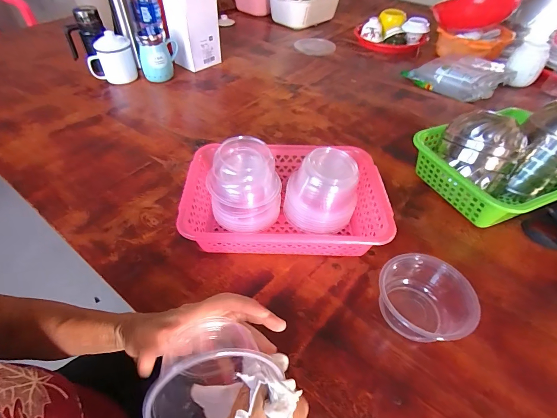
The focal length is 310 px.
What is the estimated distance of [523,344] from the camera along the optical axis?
0.413 m

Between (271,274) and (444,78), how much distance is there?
2.525 ft

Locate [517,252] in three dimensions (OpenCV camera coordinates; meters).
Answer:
(0.384, 0.071, 0.523)

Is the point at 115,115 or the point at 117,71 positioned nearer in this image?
the point at 115,115

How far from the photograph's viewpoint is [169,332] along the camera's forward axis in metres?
0.271

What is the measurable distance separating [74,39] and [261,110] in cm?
58.2

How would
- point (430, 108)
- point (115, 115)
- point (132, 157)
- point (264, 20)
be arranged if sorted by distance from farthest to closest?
point (264, 20) > point (430, 108) > point (115, 115) > point (132, 157)

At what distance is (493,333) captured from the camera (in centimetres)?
41.9

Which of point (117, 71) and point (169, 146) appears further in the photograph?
point (117, 71)

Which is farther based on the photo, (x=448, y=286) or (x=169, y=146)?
(x=169, y=146)

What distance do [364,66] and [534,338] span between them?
2.931ft

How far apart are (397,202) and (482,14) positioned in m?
0.824

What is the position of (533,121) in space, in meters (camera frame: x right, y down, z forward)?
(0.444, -0.152, 0.580)

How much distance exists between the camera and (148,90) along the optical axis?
0.863m

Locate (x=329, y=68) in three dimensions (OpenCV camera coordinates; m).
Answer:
(0.156, -0.440, 1.001)

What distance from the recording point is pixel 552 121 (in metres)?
0.555

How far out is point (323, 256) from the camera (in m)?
0.485

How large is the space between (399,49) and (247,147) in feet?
2.997

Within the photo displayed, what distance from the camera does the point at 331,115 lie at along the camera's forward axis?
797 millimetres

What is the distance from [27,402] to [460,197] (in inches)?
24.79

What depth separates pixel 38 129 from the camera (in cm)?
69.1

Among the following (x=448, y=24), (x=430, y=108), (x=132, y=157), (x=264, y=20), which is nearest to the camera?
(x=132, y=157)

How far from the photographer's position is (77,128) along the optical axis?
2.309 feet
